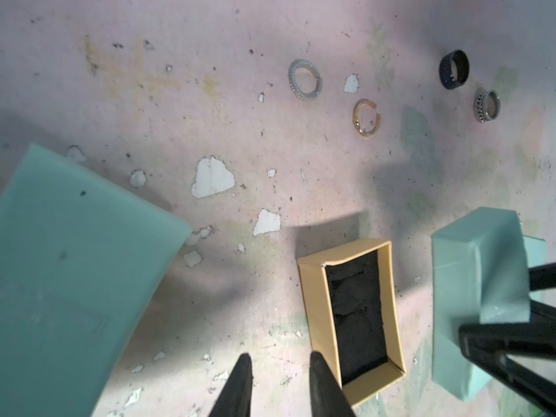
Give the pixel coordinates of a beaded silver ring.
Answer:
(305,83)

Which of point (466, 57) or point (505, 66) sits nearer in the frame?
point (466, 57)

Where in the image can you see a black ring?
(454, 69)

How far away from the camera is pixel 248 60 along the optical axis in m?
0.119

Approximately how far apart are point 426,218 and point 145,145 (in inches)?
7.27

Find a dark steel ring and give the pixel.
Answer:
(487,106)

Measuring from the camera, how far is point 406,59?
0.160 meters

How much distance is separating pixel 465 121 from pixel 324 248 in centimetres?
15.4

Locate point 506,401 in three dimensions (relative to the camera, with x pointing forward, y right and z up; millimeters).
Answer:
(231, 241, -190)

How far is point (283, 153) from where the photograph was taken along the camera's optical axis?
0.418 feet

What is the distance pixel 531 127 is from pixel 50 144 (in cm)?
35.7

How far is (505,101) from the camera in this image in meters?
0.206

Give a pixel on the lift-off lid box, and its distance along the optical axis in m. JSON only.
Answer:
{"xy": [351, 318], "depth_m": 0.132}

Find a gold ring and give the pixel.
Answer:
[367,116]

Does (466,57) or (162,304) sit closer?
(162,304)

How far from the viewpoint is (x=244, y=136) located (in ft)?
0.390

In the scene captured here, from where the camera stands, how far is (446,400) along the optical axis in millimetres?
191

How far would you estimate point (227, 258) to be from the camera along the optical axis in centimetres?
11.7

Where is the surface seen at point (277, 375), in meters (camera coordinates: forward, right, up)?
(0.129, 0.000, -0.090)

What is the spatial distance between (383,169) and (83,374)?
171 mm

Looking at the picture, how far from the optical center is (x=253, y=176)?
12.1 cm

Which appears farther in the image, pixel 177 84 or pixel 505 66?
pixel 505 66
